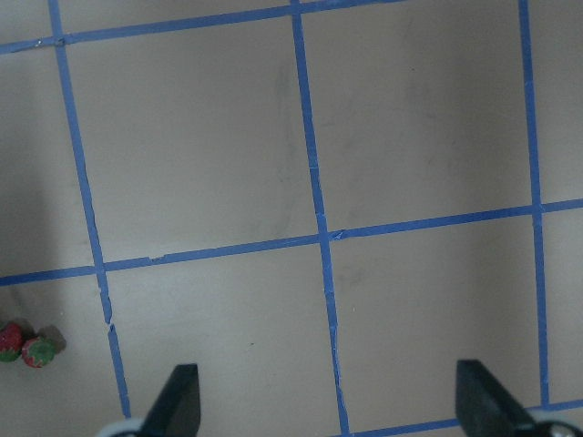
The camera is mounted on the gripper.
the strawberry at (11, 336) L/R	left
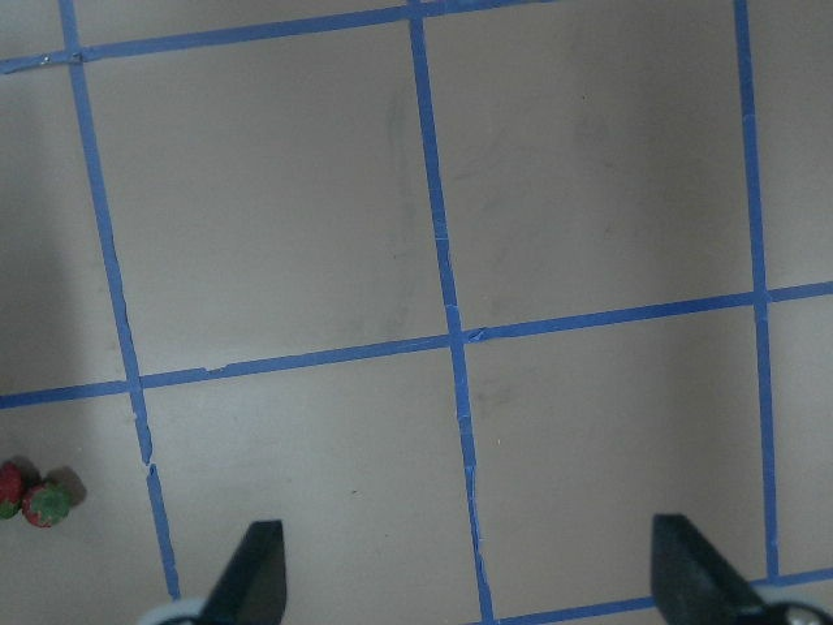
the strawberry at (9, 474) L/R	left
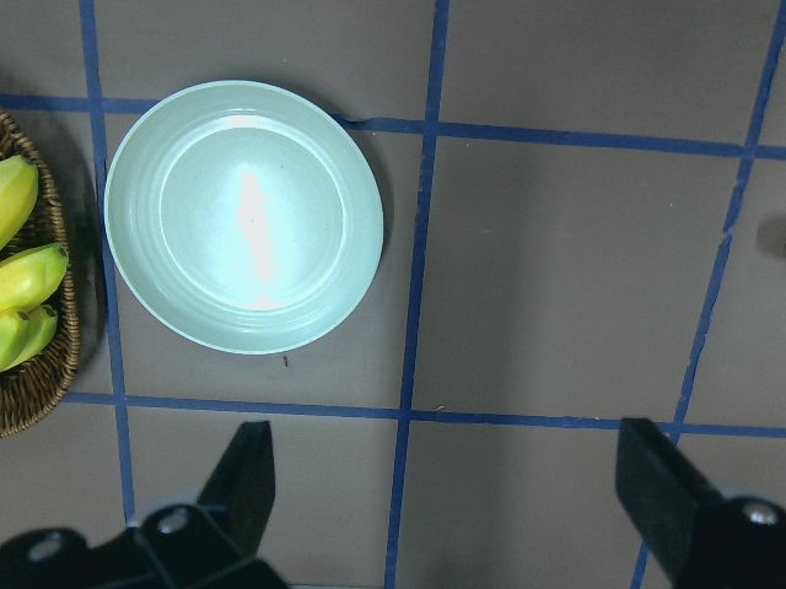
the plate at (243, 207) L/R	left
